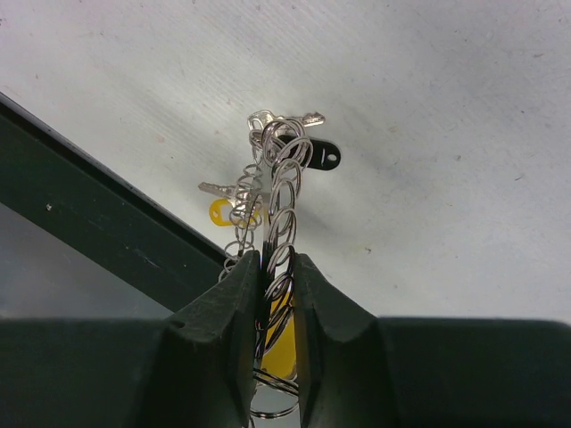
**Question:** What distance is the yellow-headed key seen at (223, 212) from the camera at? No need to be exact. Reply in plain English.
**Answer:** Looking through the camera, the yellow-headed key seen at (223, 212) is about 30 cm away.

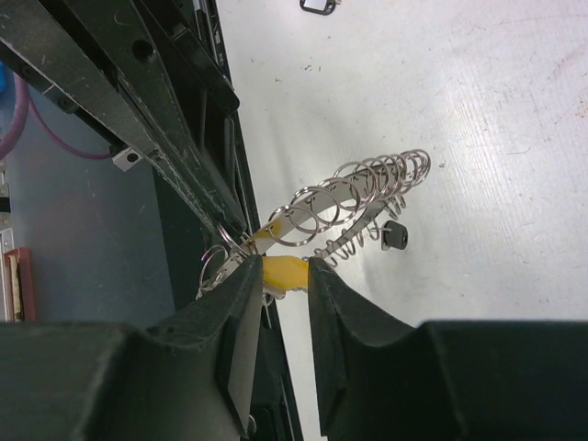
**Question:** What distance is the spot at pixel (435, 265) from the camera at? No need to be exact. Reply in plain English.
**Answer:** Looking through the camera, the spot at pixel (435, 265) is about 37 cm away.

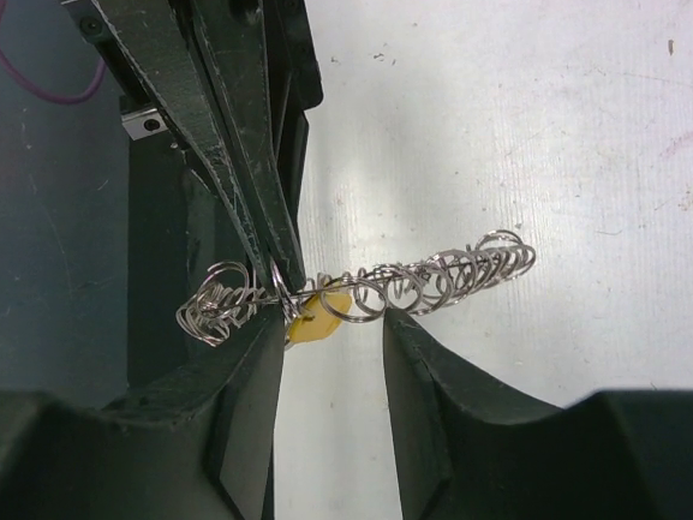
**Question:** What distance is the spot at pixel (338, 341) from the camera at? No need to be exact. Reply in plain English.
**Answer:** Looking through the camera, the spot at pixel (338, 341) is about 42 cm away.

